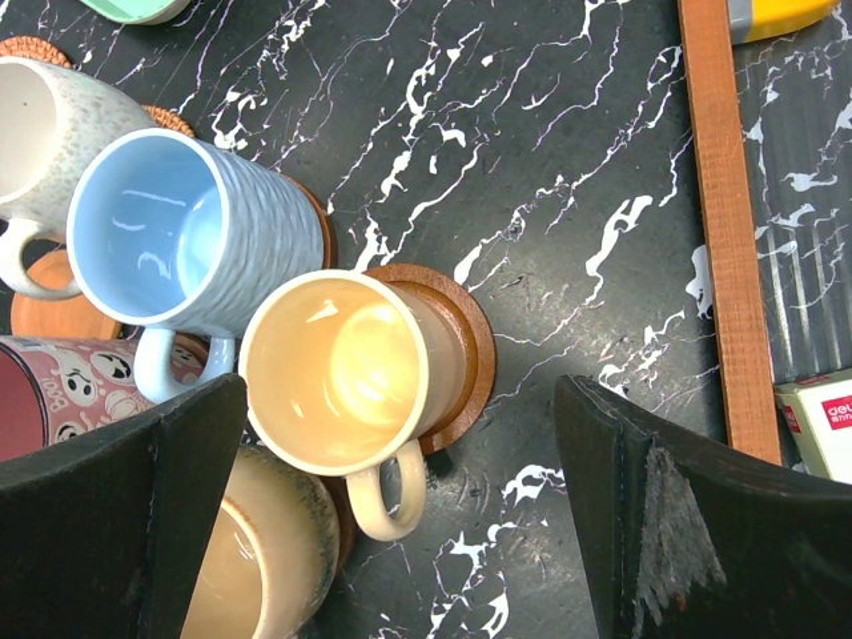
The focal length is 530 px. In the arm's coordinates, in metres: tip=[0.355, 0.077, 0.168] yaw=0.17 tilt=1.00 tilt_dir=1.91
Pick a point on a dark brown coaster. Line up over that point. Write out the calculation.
Dark brown coaster: at (424, 282)
Going straight down, the gripper lands at: (440, 381)
Gap right in the image ≈ -0.024 m
Gap up in the image ≈ 0.054 m
Image right, in the arm's axes = (cos(yaw), sin(yaw)) = (cos(0.17), sin(0.17)) = (0.986, 0.169)
Image up, in the arm's axes = (-sin(yaw), cos(yaw)) = (-0.169, 0.986)
Move = gap right · image right + gap up · image up = -0.024 · (0.986, 0.169) + 0.054 · (-0.169, 0.986) = (-0.033, 0.049) m
Target = tip + move = (0.355, 0.077) + (-0.033, 0.049) = (0.322, 0.126) m
Length of the move = √((-0.033)² + 0.049²) = 0.059 m
Lined up before the move (within 0.02 m)? 0.059 ≥ 0.02, so no
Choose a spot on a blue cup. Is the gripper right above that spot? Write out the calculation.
Blue cup: at (184, 232)
Going straight down, the gripper lands at: (440, 381)
Gap right in the image ≈ -0.173 m
Gap up in the image ≈ 0.090 m
Image right, in the arm's axes = (cos(yaw), sin(yaw)) = (cos(0.17), sin(0.17)) = (0.986, 0.169)
Image up, in the arm's axes = (-sin(yaw), cos(yaw)) = (-0.169, 0.986)
Move = gap right · image right + gap up · image up = -0.173 · (0.986, 0.169) + 0.090 · (-0.169, 0.986) = (-0.186, 0.060) m
Target = tip + move = (0.355, 0.077) + (-0.186, 0.060) = (0.169, 0.137) m
Length of the move = √((-0.186)² + 0.060²) = 0.195 m
Lined up (within 0.02 m)? 0.195 ≥ 0.02, so no
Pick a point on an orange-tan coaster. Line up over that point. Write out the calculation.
Orange-tan coaster: at (36, 318)
Going straight down, the gripper lands at: (440, 381)
Gap right in the image ≈ -0.303 m
Gap up in the image ≈ 0.041 m
Image right, in the arm's axes = (cos(yaw), sin(yaw)) = (cos(0.17), sin(0.17)) = (0.986, 0.169)
Image up, in the arm's axes = (-sin(yaw), cos(yaw)) = (-0.169, 0.986)
Move = gap right · image right + gap up · image up = -0.303 · (0.986, 0.169) + 0.041 · (-0.169, 0.986) = (-0.306, -0.011) m
Target = tip + move = (0.355, 0.077) + (-0.306, -0.011) = (0.049, 0.066) m
Length of the move = √((-0.306)² + (-0.011)²) = 0.306 m
Lined up before the move (within 0.02 m)? 0.306 ≥ 0.02, so no
